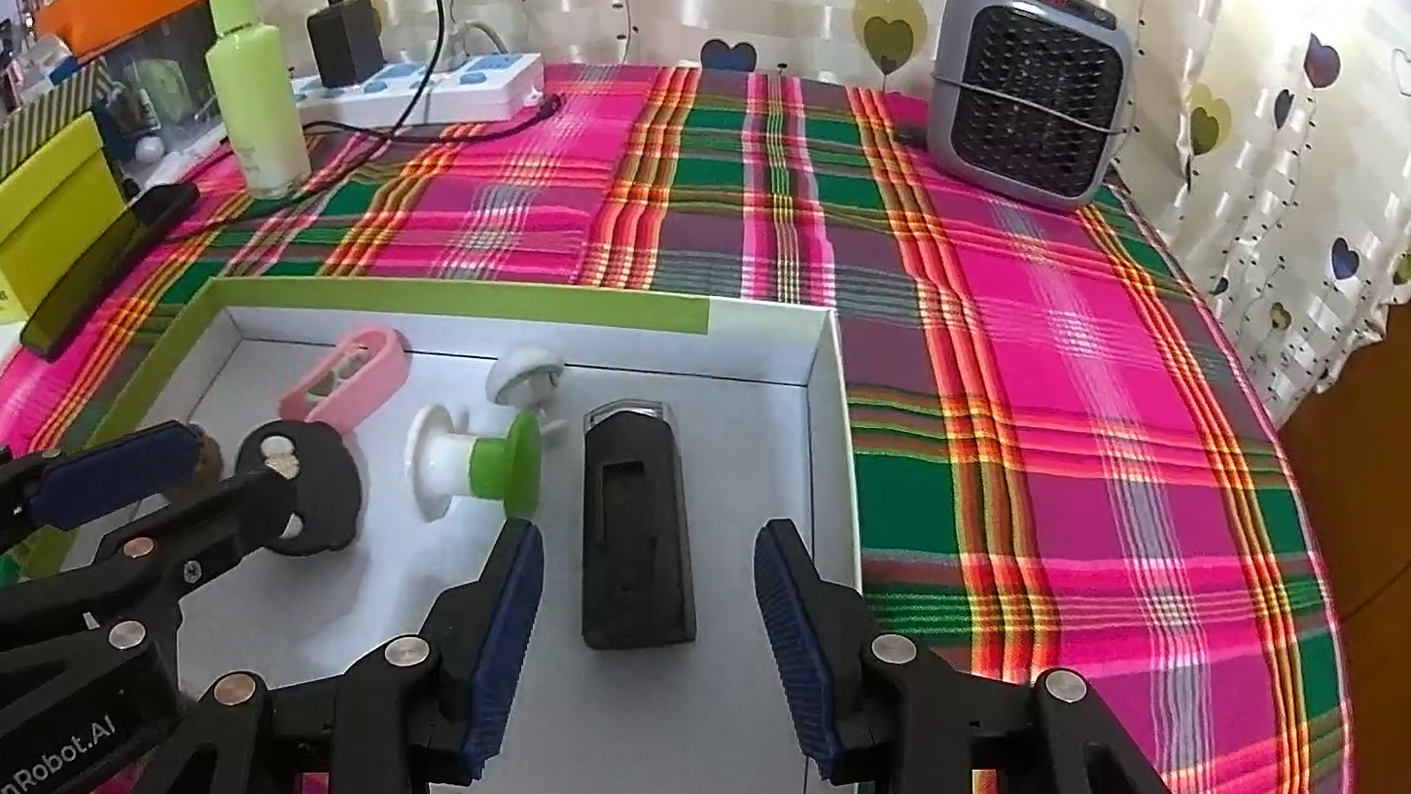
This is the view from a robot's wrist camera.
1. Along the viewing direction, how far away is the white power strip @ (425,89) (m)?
about 0.353 metres
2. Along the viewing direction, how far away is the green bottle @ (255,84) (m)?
about 0.262 metres
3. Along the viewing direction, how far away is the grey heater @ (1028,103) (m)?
about 0.247 metres
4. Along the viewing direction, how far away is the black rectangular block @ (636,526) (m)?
about 0.142 metres
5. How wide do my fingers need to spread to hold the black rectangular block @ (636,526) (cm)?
about 2.5 centimetres
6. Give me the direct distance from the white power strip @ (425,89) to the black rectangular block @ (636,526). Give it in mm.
about 348 millimetres
